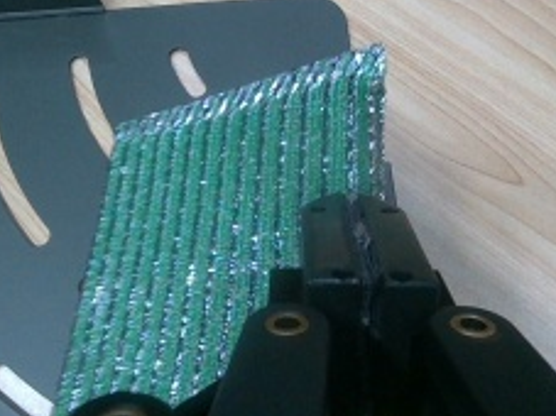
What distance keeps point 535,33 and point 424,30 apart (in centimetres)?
4.5

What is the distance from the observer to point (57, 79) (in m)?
0.218

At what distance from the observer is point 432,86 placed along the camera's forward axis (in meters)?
0.210

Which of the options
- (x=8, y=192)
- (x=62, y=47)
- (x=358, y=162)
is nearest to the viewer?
(x=358, y=162)

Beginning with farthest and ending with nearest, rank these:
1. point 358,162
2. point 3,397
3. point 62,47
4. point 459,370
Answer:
1. point 62,47
2. point 3,397
3. point 358,162
4. point 459,370

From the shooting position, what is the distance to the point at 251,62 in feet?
0.712

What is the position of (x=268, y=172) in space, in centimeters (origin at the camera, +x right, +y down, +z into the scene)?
(-0.3, -1.0, 14.9)

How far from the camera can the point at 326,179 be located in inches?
5.31

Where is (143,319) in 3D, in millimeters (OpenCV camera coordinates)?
(-36, 30, 144)

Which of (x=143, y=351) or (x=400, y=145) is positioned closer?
(x=143, y=351)

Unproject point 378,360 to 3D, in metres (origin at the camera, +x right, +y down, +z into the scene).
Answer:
(0.015, 0.023, 0.079)

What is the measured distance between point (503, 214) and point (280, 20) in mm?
119

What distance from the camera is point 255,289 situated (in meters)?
0.128

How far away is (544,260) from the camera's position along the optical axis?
0.598 ft

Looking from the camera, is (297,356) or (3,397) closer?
(297,356)

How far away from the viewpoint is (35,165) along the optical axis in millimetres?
204

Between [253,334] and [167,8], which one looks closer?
[253,334]

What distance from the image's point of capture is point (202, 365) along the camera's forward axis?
4.92 inches

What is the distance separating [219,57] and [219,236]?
0.100 m

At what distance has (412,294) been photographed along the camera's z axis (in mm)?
77

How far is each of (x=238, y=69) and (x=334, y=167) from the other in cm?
9.7

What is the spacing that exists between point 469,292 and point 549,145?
6.7 centimetres

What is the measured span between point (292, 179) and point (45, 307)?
102 millimetres
